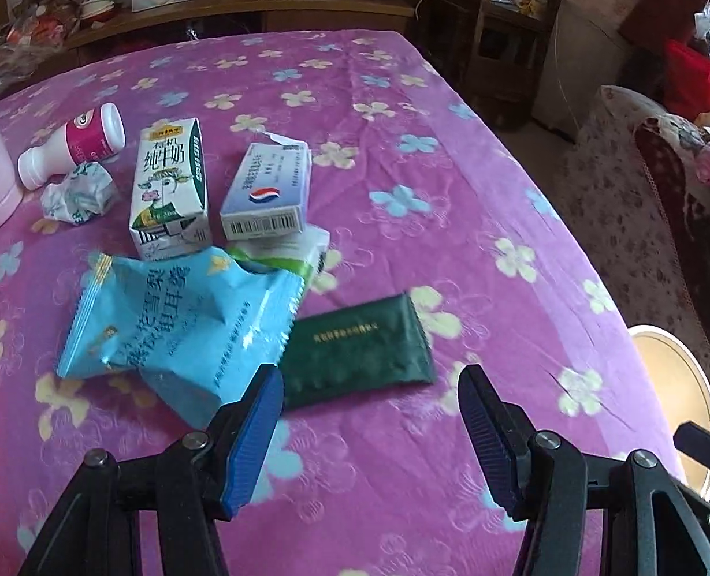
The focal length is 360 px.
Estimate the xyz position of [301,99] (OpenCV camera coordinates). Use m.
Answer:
(-0.059, -0.202, 0.340)

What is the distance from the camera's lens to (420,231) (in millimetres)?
244

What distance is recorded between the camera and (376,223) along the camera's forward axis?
0.243 meters

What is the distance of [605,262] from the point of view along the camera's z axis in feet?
2.396

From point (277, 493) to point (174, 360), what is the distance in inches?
2.94

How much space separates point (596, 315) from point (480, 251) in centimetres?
10.6

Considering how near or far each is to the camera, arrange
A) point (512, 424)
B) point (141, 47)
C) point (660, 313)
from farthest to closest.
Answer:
point (141, 47) → point (660, 313) → point (512, 424)

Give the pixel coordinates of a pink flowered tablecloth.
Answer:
(398, 491)

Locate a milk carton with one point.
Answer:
(170,188)

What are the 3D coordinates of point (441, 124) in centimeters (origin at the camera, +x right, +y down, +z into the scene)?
(9.2, -17.6, 34.6)

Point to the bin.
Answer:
(675, 393)

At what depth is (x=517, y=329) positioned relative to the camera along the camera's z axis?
0.207 m

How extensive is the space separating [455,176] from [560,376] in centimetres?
18.6

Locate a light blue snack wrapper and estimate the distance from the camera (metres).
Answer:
(178, 324), 0.143 metres

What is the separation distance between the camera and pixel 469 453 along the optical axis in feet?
0.523

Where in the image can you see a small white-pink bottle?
(74, 145)

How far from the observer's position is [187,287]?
14.9cm

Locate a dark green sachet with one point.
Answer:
[360, 350]

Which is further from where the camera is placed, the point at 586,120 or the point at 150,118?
the point at 586,120

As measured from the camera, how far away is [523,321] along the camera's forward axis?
210mm

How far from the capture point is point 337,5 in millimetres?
962

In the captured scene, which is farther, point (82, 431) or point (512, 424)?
point (82, 431)

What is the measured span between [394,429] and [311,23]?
1332 millimetres
